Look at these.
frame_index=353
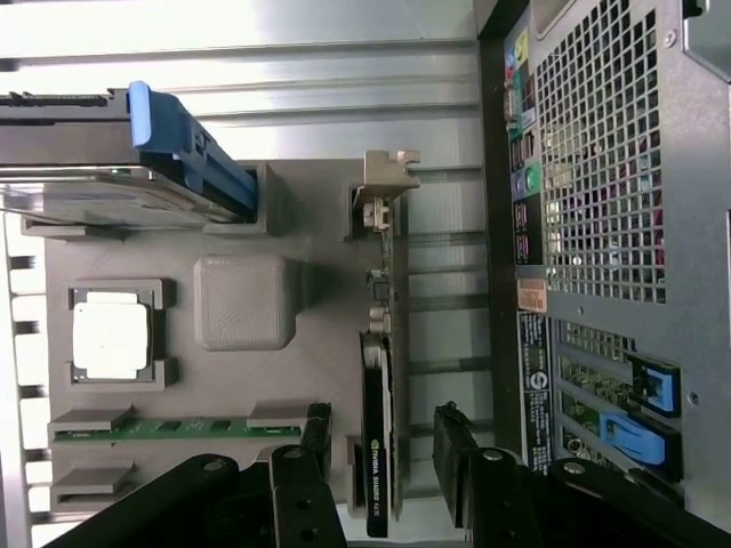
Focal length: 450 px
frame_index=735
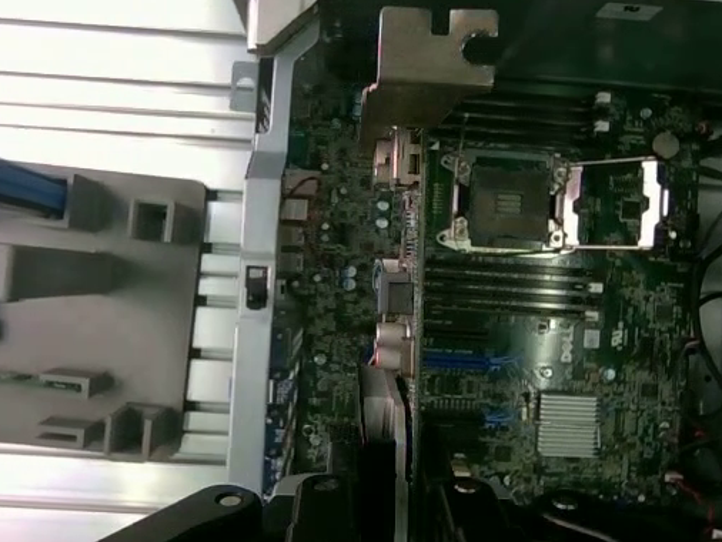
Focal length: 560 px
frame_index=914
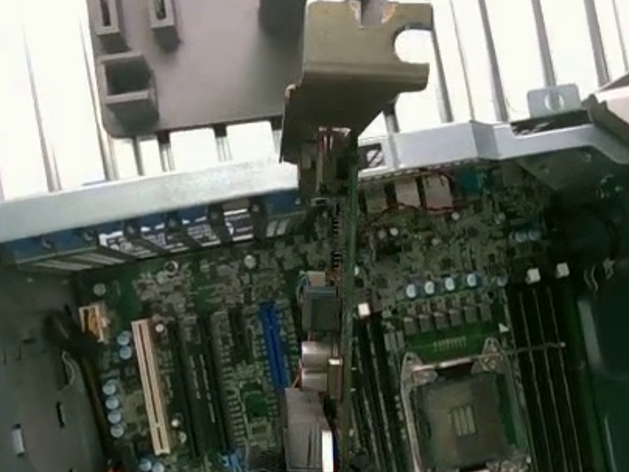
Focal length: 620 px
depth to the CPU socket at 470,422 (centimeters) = 40.5
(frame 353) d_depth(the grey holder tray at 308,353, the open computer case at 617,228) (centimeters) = 11.0
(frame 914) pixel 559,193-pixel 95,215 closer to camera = pixel 95,215
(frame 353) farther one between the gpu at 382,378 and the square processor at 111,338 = square processor
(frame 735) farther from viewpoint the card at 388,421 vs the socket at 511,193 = socket
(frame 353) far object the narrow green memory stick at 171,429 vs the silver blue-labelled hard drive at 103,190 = narrow green memory stick
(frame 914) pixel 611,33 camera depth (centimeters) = 46.7
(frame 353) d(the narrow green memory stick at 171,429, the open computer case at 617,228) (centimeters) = 24.5
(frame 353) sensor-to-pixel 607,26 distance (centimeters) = 16.6
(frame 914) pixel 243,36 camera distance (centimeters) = 43.5
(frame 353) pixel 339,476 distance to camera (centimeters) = 27.8
